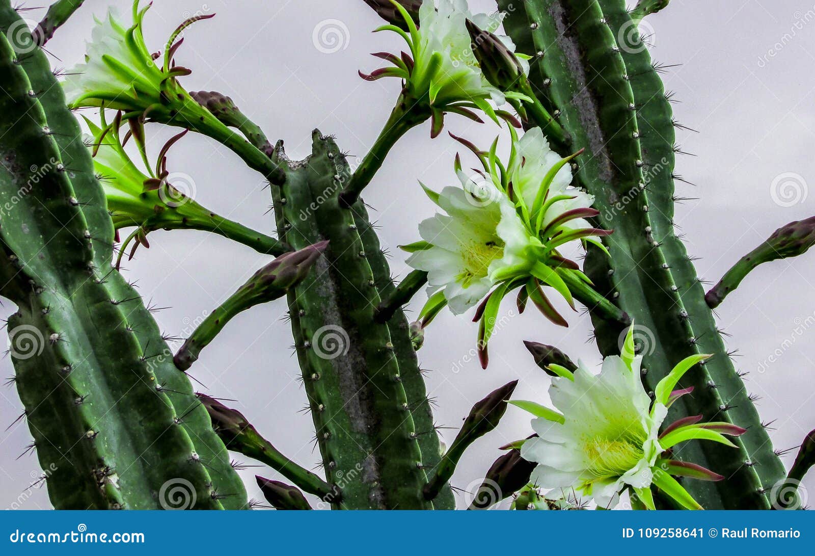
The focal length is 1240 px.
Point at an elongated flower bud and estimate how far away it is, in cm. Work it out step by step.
Position in the image: (495, 58)
Opposite edges: (467, 20), (515, 86)
Size in the image = sqrt((515 - 467)^2 + (86 - 20)^2) = 82 px
Physical size: about 7.2 cm
Depth = focal length * physical size / size in the image = 1240 * 7.2 / 82 = 108.9 cm
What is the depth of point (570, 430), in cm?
98.2
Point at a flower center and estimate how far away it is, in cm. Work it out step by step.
Position in the image: (613, 454)
Opposite edges: (588, 458), (642, 449)
Size in the image = sqrt((642 - 588)^2 + (458 - 449)^2) = 55 px
Physical size: about 4.3 cm
Depth = focal length * physical size / size in the image = 1240 * 4.3 / 55 = 96.9 cm
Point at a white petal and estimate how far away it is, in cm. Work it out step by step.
Position in the image: (552, 478)
Opposite edges: (530, 476), (577, 478)
Size in the image = sqrt((577 - 530)^2 + (478 - 476)^2) = 47 px
Physical size: about 3.7 cm
Depth = focal length * physical size / size in the image = 1240 * 3.7 / 47 = 97.6 cm
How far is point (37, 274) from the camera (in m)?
1.021
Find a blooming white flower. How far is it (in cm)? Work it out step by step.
Position in the image: (504, 234)
Opposite edges: (426, 323), (567, 157)
Size in the image = sqrt((567 - 426)^2 + (323 - 157)^2) = 218 px
Physical size: about 18.2 cm
Depth = focal length * physical size / size in the image = 1240 * 18.2 / 218 = 103.5 cm
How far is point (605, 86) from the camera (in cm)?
125.3
